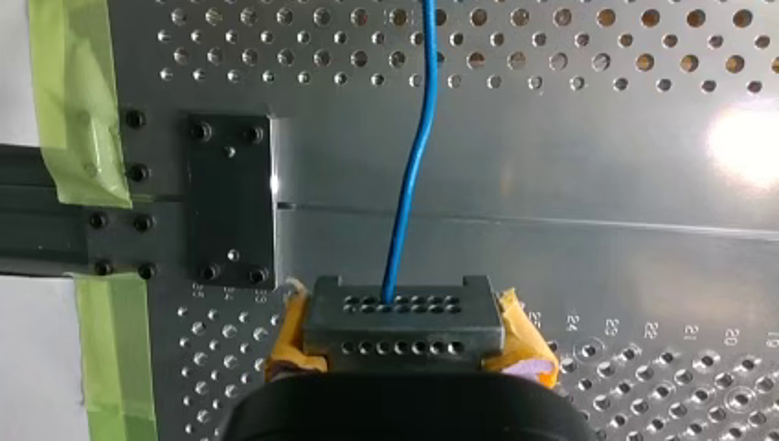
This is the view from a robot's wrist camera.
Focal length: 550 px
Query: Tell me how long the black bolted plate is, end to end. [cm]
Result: about 9.9 cm
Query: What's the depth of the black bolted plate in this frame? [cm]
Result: about 31.5 cm
